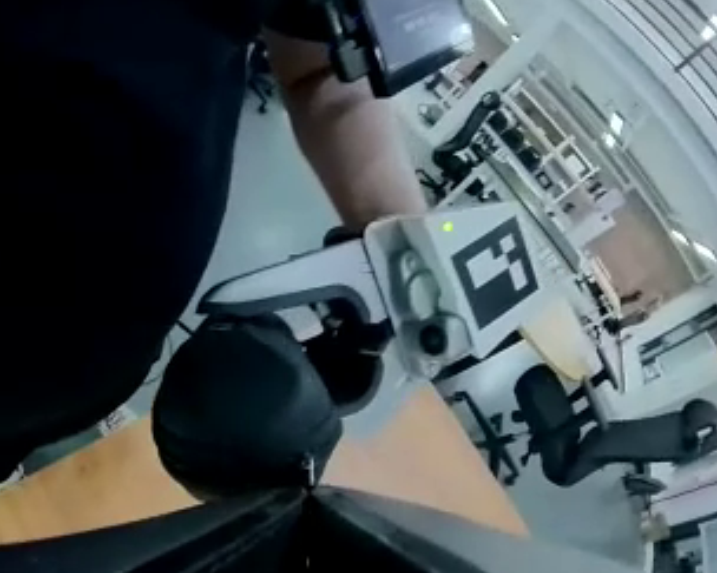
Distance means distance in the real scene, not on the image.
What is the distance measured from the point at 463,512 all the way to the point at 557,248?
2746 millimetres

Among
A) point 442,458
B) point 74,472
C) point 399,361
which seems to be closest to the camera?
point 399,361

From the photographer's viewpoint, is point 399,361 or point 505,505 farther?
point 505,505

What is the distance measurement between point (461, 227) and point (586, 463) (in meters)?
1.654

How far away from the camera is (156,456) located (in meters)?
0.360

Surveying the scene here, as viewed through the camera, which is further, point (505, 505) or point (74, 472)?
point (505, 505)

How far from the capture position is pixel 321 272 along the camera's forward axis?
191mm

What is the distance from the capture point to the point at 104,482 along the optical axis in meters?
0.306

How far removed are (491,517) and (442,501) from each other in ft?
0.540

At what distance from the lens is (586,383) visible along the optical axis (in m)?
1.327

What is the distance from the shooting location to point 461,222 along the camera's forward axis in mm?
189

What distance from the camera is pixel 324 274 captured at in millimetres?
191

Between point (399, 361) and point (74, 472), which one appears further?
point (74, 472)

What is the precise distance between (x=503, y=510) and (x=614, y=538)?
320.5 centimetres

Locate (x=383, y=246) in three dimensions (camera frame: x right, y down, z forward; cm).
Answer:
(1.4, -2.2, 19.8)

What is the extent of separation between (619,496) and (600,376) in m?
2.593

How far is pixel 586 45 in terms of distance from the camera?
3.564 m

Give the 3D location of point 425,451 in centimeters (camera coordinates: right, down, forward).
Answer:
(13.6, 31.8, 65.0)

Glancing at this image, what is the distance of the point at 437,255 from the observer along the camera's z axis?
185 millimetres

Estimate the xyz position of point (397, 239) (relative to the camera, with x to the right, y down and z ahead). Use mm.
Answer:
(22, -26, 199)

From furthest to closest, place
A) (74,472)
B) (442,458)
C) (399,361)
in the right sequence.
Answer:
(442,458), (74,472), (399,361)

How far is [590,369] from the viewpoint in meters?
1.667

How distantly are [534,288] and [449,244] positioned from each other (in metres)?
0.072
